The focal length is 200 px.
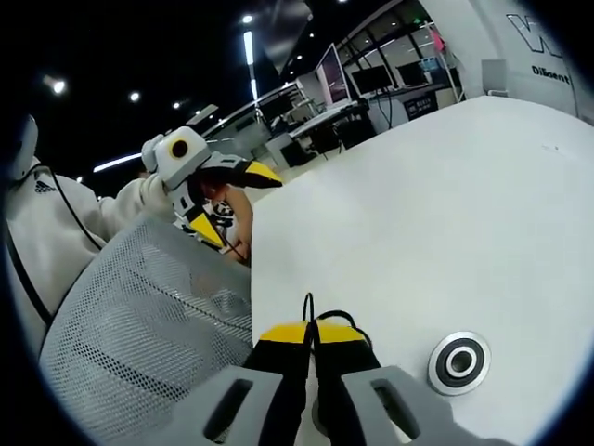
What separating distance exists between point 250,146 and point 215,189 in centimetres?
479.8

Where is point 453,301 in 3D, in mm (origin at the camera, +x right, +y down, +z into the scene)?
(112, 55, 110)

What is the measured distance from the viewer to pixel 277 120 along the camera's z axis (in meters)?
3.390

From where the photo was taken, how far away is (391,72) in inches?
105.64

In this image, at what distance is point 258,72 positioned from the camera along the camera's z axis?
3.229 meters

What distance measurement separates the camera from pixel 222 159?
0.237m

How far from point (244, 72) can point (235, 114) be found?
4.161 feet

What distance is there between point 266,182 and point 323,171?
0.282m

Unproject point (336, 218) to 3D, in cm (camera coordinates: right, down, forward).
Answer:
(4.5, -1.3, 27.7)

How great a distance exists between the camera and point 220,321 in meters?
0.196

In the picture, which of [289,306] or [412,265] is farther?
[289,306]

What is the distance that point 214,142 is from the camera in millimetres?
4389

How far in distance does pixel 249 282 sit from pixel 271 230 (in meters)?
0.108

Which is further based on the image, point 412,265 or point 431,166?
point 431,166

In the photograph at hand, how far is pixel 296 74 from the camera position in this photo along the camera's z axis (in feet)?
12.126

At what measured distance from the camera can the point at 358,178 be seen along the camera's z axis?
13.51 inches

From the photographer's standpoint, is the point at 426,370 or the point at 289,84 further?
the point at 289,84

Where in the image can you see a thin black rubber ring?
(307, 300)
